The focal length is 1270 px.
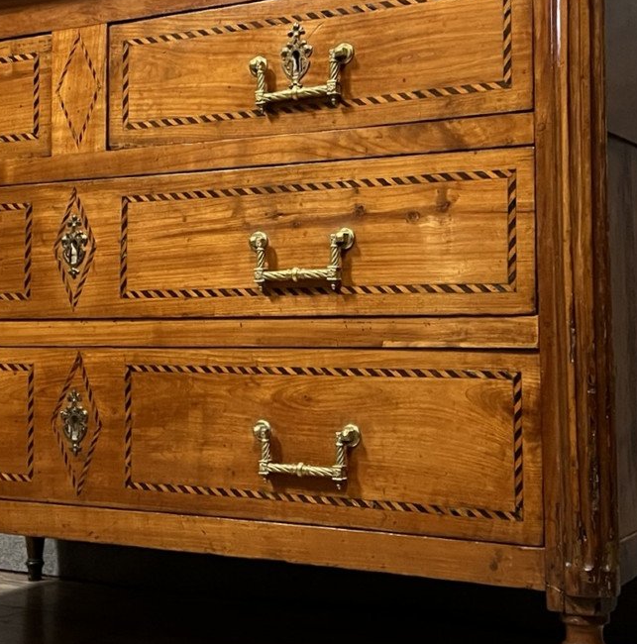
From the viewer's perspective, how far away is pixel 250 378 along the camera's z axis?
131 centimetres

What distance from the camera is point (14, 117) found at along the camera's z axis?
4.79 feet

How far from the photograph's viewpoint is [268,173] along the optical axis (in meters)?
1.30

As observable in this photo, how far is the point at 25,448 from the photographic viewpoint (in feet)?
4.73

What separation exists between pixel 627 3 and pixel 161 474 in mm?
678

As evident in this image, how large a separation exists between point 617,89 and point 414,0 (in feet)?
0.69

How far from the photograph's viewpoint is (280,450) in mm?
1295

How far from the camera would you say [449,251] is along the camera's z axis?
121 cm

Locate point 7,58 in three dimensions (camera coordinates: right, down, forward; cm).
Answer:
(-37, -31, 147)

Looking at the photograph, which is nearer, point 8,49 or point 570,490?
point 570,490

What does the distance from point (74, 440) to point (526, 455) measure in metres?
0.51

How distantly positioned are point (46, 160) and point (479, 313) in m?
0.55

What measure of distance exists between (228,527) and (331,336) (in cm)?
23

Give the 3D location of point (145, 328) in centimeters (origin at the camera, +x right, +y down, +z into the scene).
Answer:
(-19, 1, 137)

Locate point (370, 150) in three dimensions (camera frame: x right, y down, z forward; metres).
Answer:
(0.05, -0.17, 1.25)

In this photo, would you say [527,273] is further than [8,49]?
No

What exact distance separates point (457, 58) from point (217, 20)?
28 cm

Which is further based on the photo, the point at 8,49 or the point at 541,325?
the point at 8,49

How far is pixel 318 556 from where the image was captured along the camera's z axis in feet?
4.17

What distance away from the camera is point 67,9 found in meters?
1.43

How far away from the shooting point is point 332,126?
1.26 m
